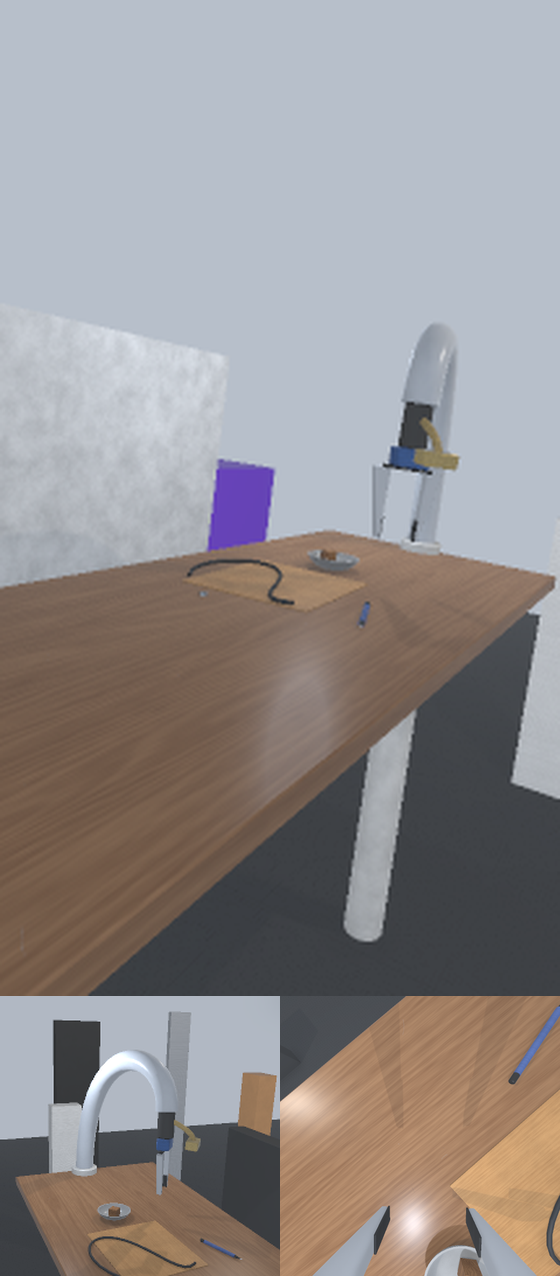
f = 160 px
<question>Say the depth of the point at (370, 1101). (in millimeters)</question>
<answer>209</answer>
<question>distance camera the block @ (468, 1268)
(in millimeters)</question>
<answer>201</answer>
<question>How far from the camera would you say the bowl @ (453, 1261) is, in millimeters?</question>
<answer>220</answer>
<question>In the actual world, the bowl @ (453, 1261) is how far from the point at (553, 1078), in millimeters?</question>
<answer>284</answer>
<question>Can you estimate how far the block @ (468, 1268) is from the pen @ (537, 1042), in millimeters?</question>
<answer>298</answer>
